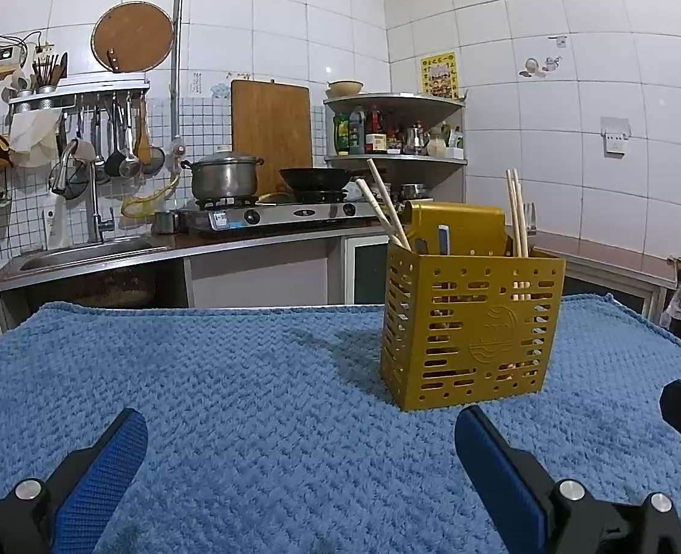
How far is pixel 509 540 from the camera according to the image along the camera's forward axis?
2.58 inches

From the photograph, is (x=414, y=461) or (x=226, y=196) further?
(x=226, y=196)

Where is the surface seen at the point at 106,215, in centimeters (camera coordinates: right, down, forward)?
(-87.2, -25.0, 120.5)

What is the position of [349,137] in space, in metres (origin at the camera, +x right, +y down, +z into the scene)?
(0.061, -0.746, 1.922)

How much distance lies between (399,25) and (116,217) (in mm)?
2008

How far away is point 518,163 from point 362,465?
181.1 cm

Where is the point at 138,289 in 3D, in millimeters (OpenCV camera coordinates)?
(-608, 29, 1023)

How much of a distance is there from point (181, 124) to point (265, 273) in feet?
2.652

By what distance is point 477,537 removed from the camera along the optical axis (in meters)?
0.166

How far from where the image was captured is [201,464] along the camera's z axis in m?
0.219

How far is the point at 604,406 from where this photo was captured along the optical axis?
28.5 centimetres

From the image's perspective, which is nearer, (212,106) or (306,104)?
(212,106)

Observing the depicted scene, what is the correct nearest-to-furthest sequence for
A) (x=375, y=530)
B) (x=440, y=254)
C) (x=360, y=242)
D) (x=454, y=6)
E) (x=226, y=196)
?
(x=375, y=530) < (x=440, y=254) < (x=226, y=196) < (x=360, y=242) < (x=454, y=6)

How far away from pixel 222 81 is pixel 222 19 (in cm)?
34.8

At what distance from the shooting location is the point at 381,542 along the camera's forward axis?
0.550ft

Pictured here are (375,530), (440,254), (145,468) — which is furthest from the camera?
(440,254)

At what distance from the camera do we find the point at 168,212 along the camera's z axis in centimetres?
138.3

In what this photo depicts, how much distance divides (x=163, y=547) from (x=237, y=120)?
1.726 meters

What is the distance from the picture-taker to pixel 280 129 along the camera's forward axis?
1.742 m

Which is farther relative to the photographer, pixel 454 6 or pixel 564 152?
pixel 454 6

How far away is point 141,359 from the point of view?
36.0 cm

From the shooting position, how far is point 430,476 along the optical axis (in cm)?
22.0

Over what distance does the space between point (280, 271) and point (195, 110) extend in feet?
2.811
